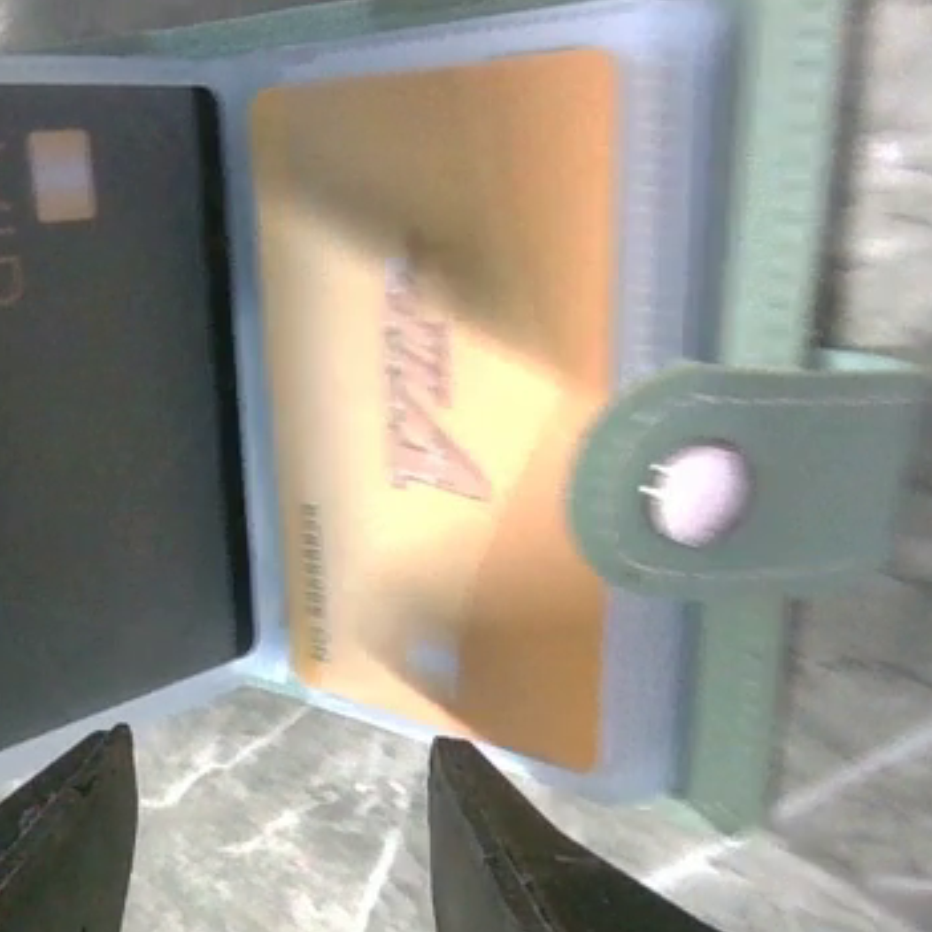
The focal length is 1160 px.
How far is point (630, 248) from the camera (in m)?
0.124
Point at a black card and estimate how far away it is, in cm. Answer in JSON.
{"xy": [38, 181], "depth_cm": 14.4}
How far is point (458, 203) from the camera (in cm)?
13.5
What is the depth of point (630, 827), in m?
0.164
